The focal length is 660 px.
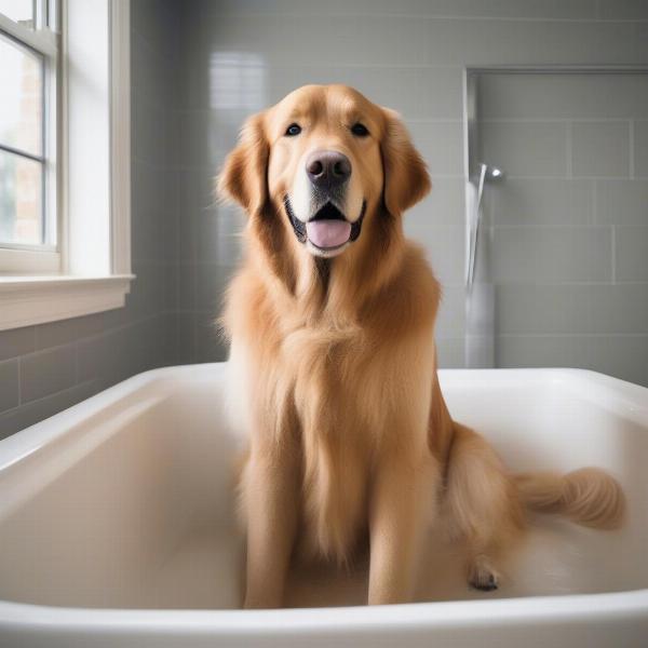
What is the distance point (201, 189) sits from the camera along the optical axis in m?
2.58

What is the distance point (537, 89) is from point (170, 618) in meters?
2.55

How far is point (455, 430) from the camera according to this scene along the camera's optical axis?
4.69 feet

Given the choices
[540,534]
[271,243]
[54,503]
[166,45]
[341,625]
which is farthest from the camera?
[166,45]

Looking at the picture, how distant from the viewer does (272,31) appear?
2.54 m

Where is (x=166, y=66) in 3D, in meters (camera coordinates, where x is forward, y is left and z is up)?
(2.47, 0.59, 0.97)

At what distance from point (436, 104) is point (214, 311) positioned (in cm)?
119

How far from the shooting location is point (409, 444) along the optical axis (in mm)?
1063

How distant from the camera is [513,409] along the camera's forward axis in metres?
1.80

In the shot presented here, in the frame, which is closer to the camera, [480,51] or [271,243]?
[271,243]

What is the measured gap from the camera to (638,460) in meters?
1.34

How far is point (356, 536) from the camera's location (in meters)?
1.15

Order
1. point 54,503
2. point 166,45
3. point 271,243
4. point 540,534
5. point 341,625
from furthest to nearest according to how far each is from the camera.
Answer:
point 166,45 > point 540,534 > point 271,243 > point 54,503 > point 341,625

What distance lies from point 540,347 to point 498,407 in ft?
3.05

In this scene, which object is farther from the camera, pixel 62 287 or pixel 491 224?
pixel 491 224

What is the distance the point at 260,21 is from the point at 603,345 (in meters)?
1.86

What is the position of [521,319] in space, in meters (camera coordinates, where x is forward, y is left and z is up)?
(2.62, -0.79, 0.02)

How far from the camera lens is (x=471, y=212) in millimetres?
2566

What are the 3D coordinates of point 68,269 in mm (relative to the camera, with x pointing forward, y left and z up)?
(1914, 743, 159)

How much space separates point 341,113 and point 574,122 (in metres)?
1.84

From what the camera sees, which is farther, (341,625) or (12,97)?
(12,97)

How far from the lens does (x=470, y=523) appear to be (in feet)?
4.21

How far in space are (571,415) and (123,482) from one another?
1105mm
